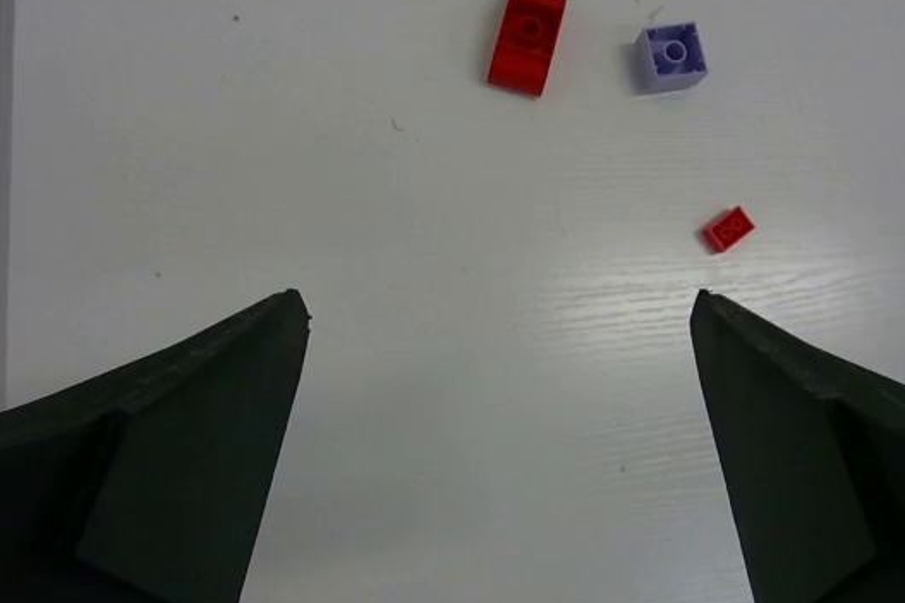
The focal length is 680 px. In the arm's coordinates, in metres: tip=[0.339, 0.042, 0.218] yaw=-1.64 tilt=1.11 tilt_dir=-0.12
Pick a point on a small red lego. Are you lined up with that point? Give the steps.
Small red lego: at (526, 40)
Spot straight below the gripper: (476, 356)
Gap right in the picture ≈ 0.026 m
Gap up in the picture ≈ 0.168 m
Picture right, in the arm's axes = (cos(yaw), sin(yaw)) = (cos(-1.64), sin(-1.64)) = (-0.069, -0.998)
Picture up, in the arm's axes = (-sin(yaw), cos(yaw)) = (0.998, -0.069)
Move = gap right · picture right + gap up · picture up = 0.026 · (-0.069, -0.998) + 0.168 · (0.998, -0.069) = (0.166, -0.038) m
New position = tip + move = (0.339, 0.042) + (0.166, -0.038) = (0.505, 0.004) m
Length of the move = √(0.166² + (-0.038)²) = 0.170 m
Lined up (within 0.02 m)? 0.170 ≥ 0.02, so no
